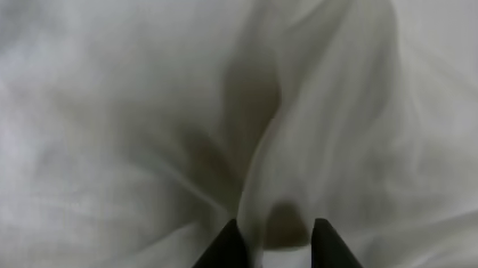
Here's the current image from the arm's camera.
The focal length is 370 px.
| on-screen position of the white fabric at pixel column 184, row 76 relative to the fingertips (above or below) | above |
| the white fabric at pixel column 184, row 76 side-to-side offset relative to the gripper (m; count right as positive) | -0.023 |
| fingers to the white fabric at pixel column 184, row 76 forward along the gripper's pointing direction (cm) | 1.2 |
